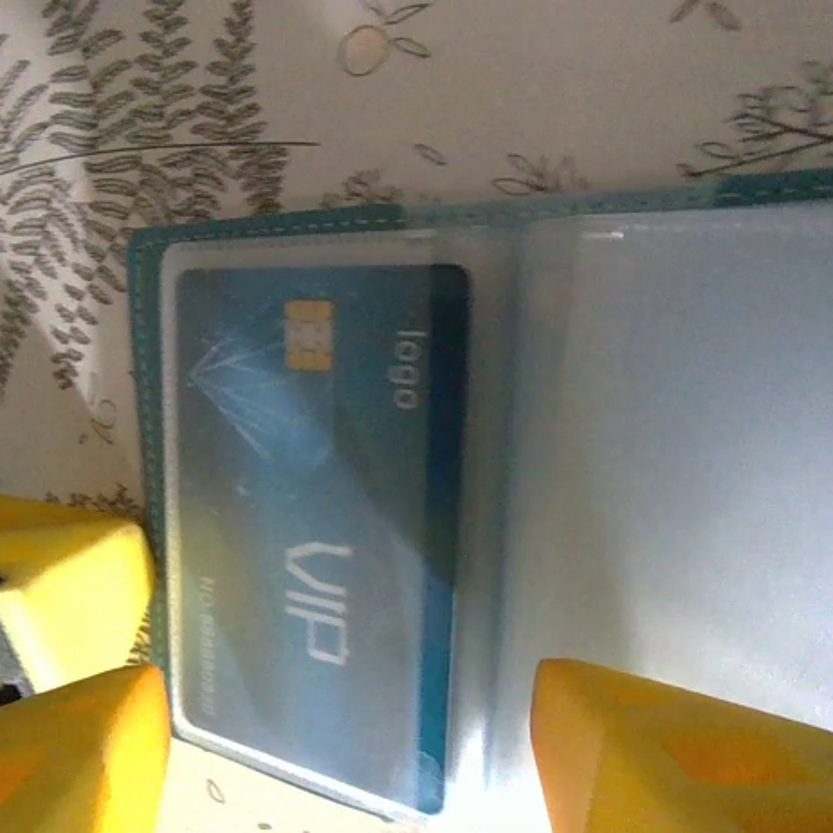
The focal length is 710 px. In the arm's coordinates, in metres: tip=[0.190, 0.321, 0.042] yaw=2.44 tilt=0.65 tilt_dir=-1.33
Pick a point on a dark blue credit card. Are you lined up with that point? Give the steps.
Dark blue credit card: pixel (300, 543)
Where the gripper would land if it went straight down: (413, 652)
Gap right in the image ≈ -0.019 m
Gap up in the image ≈ 0.015 m
Image right, in the arm's axes = (cos(yaw), sin(yaw)) = (cos(2.44), sin(2.44)) = (-0.764, 0.645)
Image up, in the arm's axes = (-sin(yaw), cos(yaw)) = (-0.645, -0.764)
Move = gap right × image right + gap up × image up = -0.019 × (-0.764, 0.645) + 0.015 × (-0.645, -0.764) = (0.005, -0.024) m
Goal = tip + move = (0.190, 0.321) + (0.005, -0.024) = (0.195, 0.297) m
Distance to move = √(0.005² + (-0.024)²) = 0.025 m
Lined up (within 0.02 m)? 0.025 ≥ 0.02, so no
